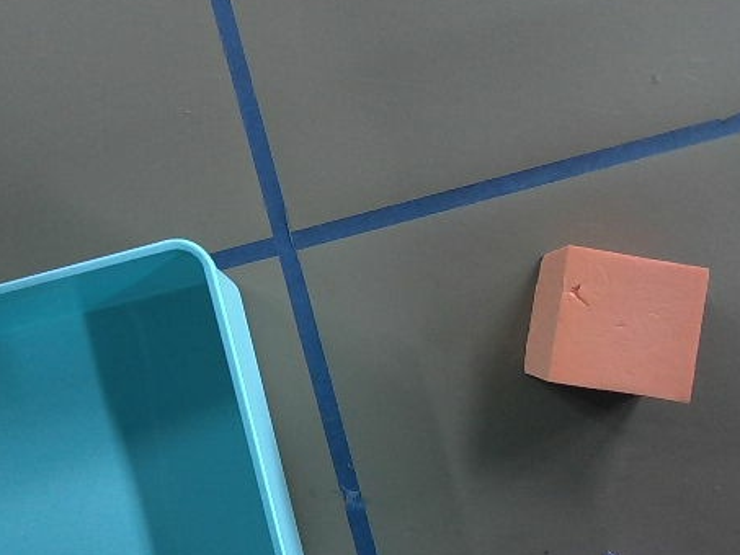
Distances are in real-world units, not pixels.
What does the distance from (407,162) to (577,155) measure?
0.09 metres

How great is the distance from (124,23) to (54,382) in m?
0.19

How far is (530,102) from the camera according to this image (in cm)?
39.5

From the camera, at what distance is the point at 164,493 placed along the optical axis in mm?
385

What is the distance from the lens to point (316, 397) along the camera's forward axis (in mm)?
389

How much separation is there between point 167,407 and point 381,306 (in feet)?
0.40

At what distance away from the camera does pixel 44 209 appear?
0.39 m

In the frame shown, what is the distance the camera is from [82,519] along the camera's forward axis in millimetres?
384

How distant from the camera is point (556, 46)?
396mm

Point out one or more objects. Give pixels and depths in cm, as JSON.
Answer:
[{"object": "orange cube", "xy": [619, 324], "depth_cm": 33.4}]

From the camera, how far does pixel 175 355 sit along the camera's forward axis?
388mm

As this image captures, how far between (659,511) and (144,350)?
10.87 inches

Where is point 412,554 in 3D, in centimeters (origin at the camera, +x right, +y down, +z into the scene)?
(2.2, 14.2, 38.6)

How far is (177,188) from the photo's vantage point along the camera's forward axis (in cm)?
39.3

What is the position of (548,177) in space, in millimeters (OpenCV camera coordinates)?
(92, -52, 394)
